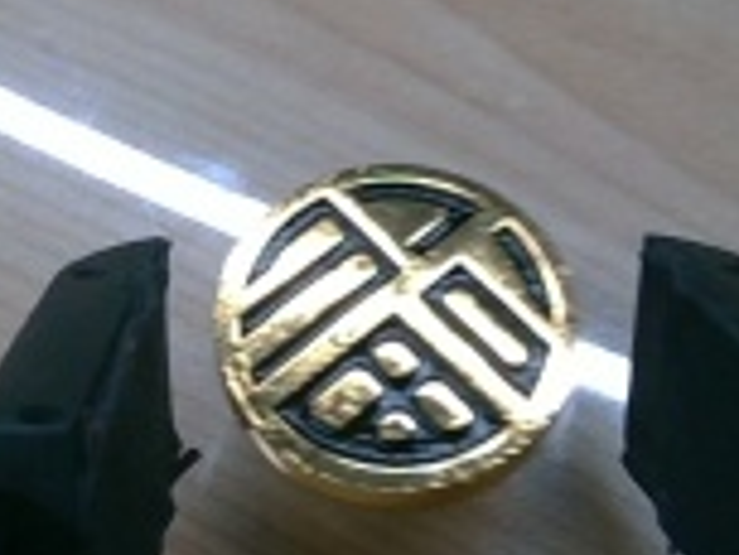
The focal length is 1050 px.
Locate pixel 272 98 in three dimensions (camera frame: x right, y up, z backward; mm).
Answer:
(-13, 24, -140)

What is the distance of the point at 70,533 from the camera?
0.221 ft

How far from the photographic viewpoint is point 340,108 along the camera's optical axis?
0.140 m

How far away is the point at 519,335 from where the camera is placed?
0.307 feet

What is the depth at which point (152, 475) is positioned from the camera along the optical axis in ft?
0.284

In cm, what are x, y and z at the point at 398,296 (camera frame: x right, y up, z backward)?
(0.2, -0.2, -9.5)

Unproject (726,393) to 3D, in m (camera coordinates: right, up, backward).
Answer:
(0.027, -0.009, -0.081)

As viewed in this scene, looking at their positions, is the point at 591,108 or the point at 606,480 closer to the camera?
the point at 606,480

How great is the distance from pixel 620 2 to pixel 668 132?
2.2cm

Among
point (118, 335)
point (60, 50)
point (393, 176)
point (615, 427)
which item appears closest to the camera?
point (118, 335)

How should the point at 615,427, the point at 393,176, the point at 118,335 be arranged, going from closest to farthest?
the point at 118,335 < the point at 393,176 < the point at 615,427

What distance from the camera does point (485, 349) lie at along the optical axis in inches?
3.66

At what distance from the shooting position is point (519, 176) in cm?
13.5

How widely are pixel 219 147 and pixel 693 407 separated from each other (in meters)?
0.073

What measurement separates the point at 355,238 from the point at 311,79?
50 mm

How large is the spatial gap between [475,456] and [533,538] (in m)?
0.030

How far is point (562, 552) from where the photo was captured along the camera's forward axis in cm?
11.5

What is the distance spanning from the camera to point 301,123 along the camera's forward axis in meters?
0.138

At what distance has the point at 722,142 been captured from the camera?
13.8 cm

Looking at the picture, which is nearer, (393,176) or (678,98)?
(393,176)

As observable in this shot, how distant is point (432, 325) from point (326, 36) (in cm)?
6.4

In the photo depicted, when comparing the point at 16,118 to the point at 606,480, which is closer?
the point at 606,480

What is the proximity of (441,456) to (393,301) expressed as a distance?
0.58 inches
